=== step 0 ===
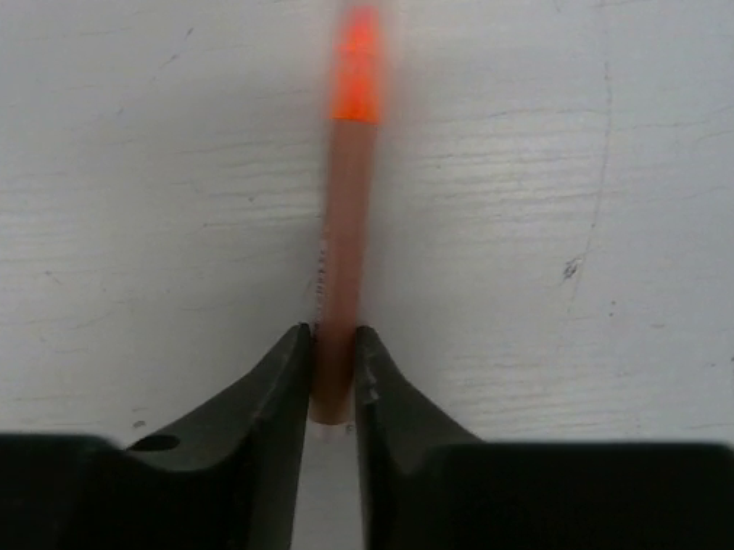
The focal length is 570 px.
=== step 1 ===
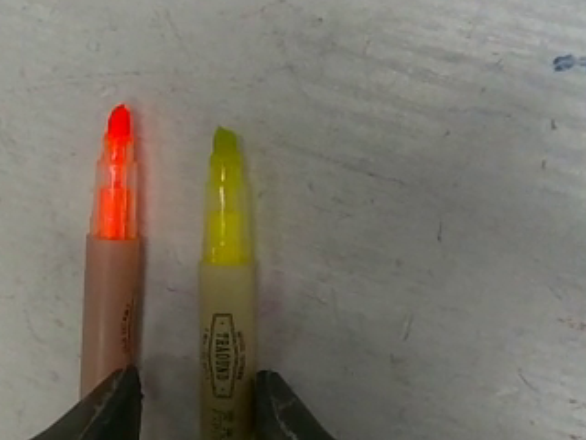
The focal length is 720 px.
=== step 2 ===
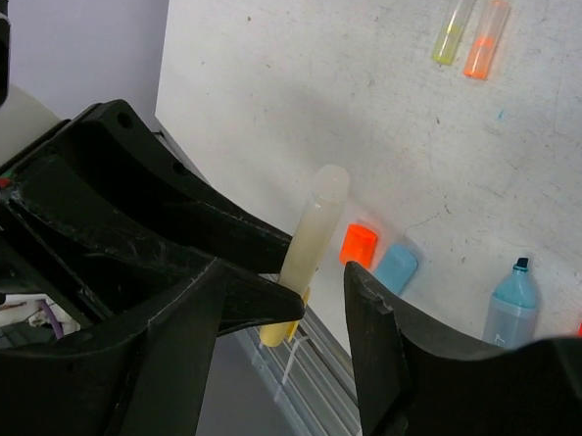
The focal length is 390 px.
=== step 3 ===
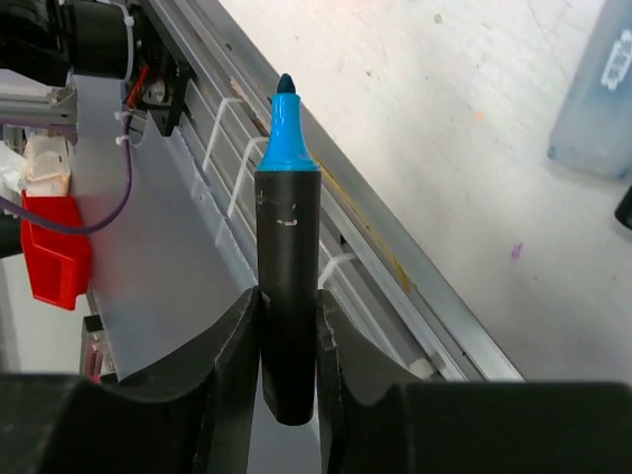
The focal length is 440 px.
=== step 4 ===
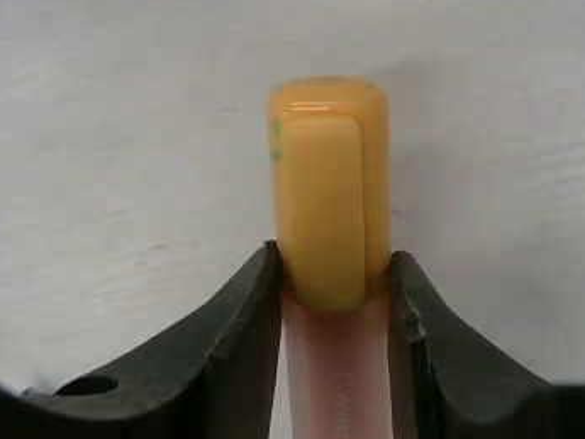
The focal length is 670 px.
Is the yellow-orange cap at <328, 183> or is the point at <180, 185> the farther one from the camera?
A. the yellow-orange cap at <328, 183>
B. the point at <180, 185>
B. the point at <180, 185>
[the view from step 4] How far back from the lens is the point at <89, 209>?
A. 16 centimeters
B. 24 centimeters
B. 24 centimeters
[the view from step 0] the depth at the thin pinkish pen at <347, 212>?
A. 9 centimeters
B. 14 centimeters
B. 14 centimeters
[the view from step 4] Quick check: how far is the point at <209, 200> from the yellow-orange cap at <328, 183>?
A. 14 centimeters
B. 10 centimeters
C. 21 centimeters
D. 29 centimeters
B. 10 centimeters
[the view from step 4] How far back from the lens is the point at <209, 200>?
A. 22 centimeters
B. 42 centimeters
A. 22 centimeters
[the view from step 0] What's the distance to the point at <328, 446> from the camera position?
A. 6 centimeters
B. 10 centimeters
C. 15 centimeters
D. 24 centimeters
C. 15 centimeters
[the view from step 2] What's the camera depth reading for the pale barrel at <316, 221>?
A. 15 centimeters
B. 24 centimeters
A. 15 centimeters
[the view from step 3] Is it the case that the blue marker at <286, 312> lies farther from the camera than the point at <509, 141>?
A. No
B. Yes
A. No
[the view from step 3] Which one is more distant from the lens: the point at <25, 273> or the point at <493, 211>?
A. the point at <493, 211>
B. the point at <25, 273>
B. the point at <25, 273>
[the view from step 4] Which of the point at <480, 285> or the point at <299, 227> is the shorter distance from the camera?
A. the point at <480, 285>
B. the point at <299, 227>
B. the point at <299, 227>
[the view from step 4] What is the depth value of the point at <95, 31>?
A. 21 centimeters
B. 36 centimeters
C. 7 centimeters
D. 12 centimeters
A. 21 centimeters
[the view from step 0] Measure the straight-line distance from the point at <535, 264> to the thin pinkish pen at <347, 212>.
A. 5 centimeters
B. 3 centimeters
A. 5 centimeters
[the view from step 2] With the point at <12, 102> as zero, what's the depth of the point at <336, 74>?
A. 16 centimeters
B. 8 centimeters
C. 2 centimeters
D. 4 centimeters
A. 16 centimeters
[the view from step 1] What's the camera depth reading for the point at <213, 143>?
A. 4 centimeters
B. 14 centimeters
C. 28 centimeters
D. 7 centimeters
B. 14 centimeters
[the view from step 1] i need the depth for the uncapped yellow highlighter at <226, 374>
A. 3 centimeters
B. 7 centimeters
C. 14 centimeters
C. 14 centimeters
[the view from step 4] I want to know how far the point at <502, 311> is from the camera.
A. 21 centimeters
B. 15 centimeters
A. 21 centimeters
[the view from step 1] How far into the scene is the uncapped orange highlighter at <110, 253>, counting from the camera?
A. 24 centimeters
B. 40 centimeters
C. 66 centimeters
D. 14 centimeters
D. 14 centimeters
